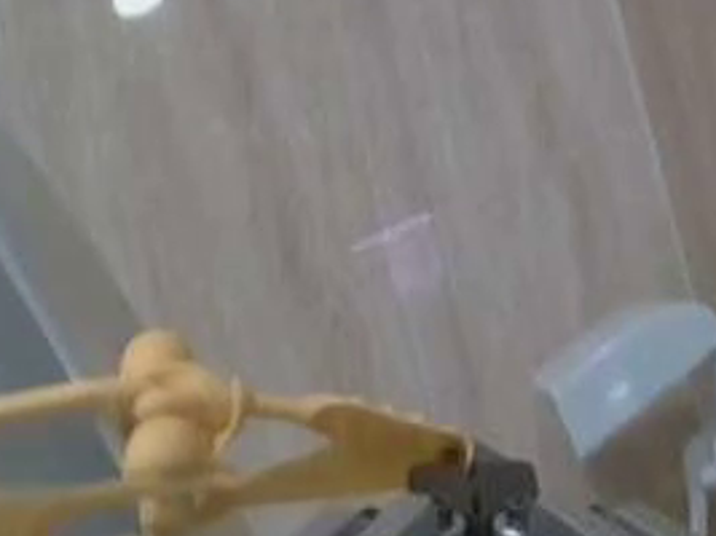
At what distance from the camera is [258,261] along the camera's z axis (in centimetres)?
62.7

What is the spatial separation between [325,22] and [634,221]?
24.6cm

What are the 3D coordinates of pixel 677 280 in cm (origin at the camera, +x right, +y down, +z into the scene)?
(22.8, 0.6, 59.8)

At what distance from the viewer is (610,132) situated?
0.605 metres

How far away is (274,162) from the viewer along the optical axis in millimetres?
627

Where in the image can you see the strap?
(172,416)

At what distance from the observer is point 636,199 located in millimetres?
602

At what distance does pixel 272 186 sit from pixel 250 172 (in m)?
0.017

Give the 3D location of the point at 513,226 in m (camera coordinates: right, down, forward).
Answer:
(0.112, -0.023, 0.612)

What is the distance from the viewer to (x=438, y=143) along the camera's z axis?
619 millimetres

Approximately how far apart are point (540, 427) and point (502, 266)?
0.091 meters

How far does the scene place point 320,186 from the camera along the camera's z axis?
2.047ft

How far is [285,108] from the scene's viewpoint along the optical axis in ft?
2.060

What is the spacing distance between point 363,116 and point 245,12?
103mm

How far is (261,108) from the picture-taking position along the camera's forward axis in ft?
2.065
